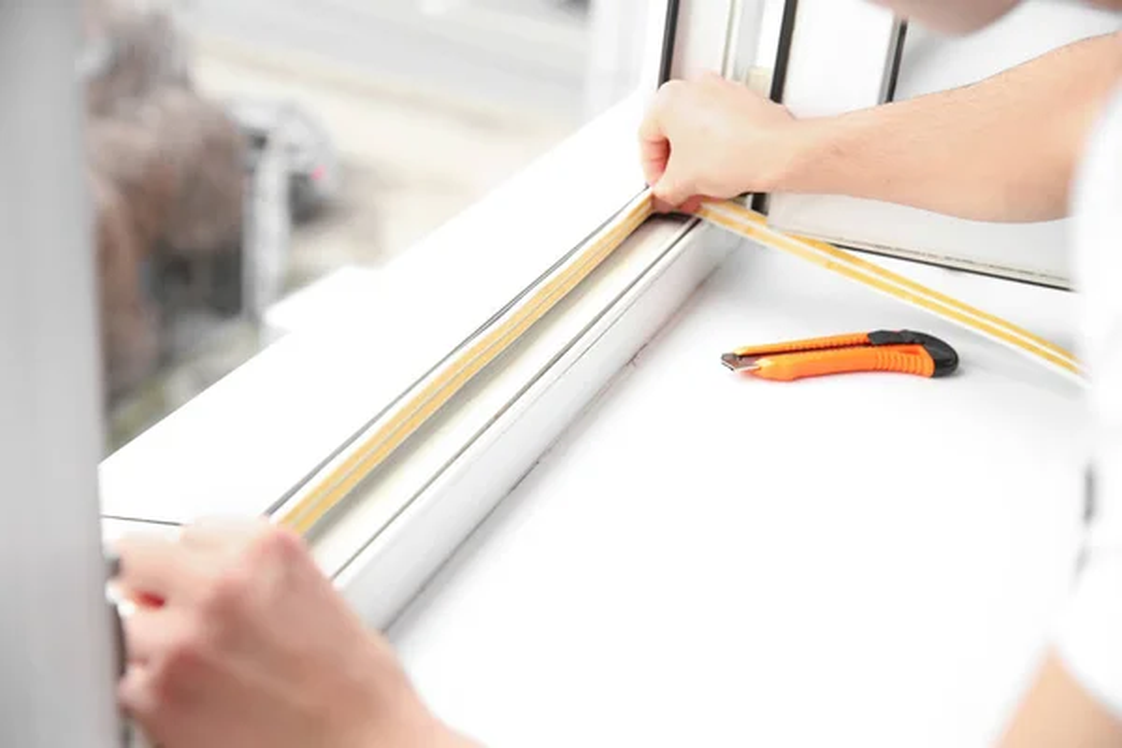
**Need depth of the orange and black utility knife from the camera.
[A] 71.7 in [B] 43.6 in [C] 16.1 in [D] 26.5 in**
B

**Estimate the camera's range to pixel x=719, y=105.
[A] 84.1 in [B] 45.8 in**
B

**What's the range from the camera to pixel x=782, y=614?
[A] 36.2 in [B] 10.7 in [C] 19.7 in**
A

